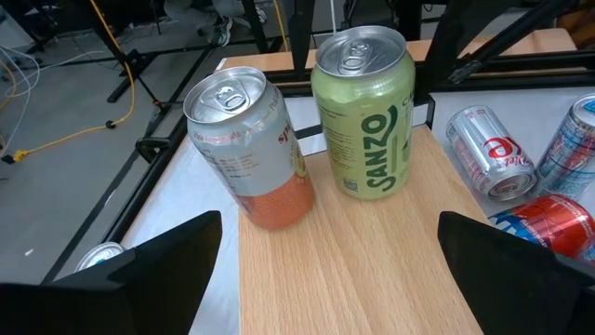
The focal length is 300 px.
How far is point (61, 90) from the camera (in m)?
2.936
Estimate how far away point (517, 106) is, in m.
0.468
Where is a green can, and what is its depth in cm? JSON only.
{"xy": [362, 121], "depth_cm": 18.4}
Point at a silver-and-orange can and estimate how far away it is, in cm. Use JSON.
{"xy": [247, 148], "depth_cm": 18.0}
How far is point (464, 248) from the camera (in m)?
0.090
